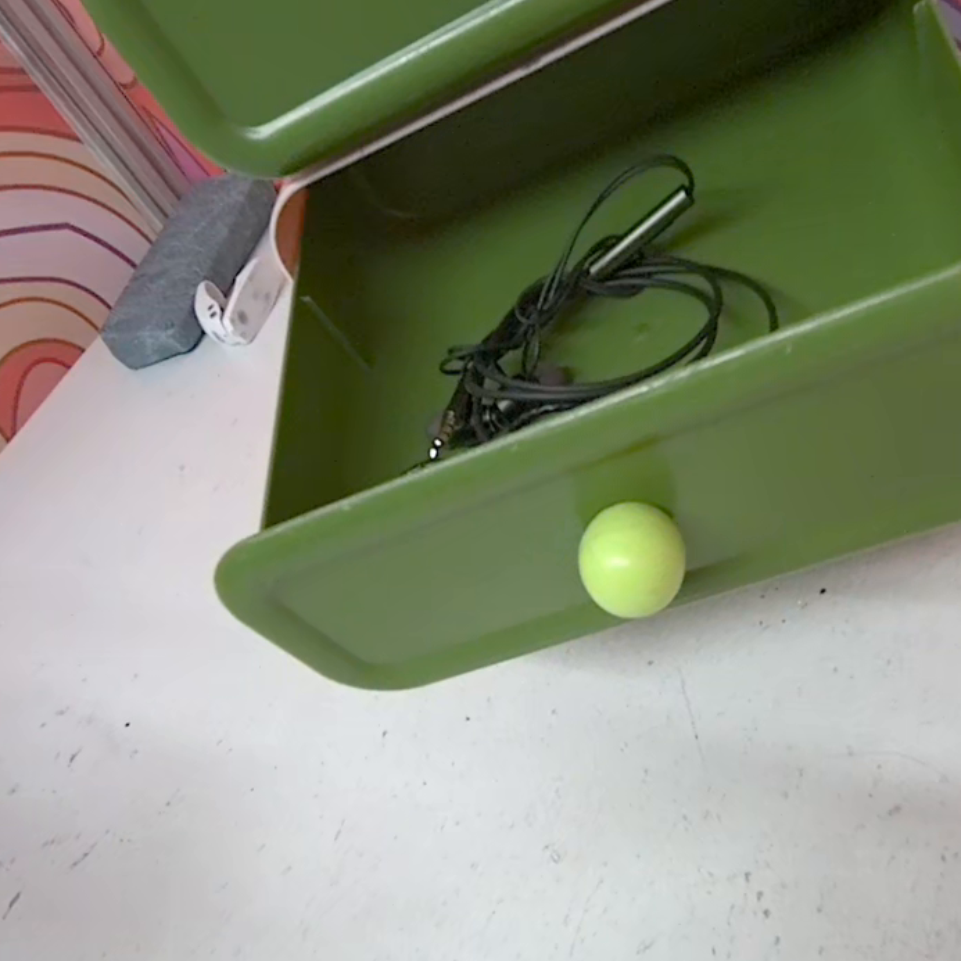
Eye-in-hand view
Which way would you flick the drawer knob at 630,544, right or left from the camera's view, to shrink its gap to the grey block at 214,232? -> left
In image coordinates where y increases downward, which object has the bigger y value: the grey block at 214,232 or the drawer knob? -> the drawer knob
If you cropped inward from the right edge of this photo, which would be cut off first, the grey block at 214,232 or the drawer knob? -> the drawer knob
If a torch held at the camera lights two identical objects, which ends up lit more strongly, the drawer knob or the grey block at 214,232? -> the drawer knob
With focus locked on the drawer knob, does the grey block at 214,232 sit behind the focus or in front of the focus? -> behind the focus
